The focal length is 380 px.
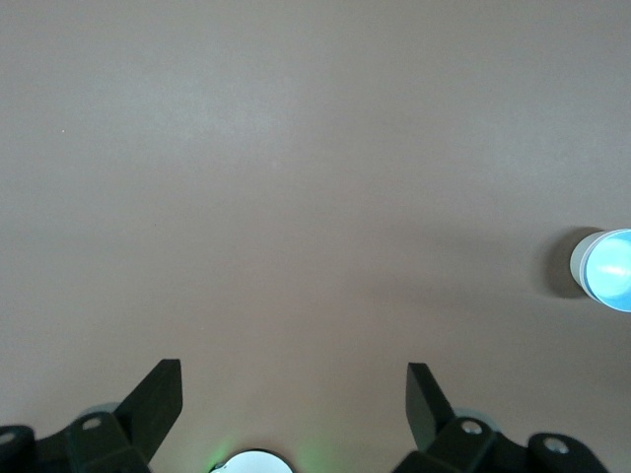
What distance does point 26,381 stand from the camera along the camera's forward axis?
2.278ft

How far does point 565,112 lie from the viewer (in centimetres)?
57.9

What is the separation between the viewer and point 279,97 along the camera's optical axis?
594 mm

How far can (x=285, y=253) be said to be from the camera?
2.081 feet

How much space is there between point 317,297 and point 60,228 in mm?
452

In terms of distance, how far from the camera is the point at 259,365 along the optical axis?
2.196 feet

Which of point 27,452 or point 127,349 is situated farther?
point 127,349

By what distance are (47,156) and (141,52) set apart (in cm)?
23.2

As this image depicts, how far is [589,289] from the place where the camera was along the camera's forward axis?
1.849 ft

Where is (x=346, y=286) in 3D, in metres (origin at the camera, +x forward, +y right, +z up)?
(0.639, 0.047, -0.076)

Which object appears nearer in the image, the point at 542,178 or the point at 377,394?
the point at 542,178

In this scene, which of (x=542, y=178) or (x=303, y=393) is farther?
(x=303, y=393)

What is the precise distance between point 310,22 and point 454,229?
0.390m

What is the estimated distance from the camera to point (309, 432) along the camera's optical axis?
2.253ft

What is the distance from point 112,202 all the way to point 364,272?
434 millimetres

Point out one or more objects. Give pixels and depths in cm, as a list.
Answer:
- whitish-grey outer wall (583,267): 56.9 cm

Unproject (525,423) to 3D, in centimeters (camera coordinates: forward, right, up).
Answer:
(66.3, 36.3, -32.0)

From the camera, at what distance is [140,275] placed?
2.138ft
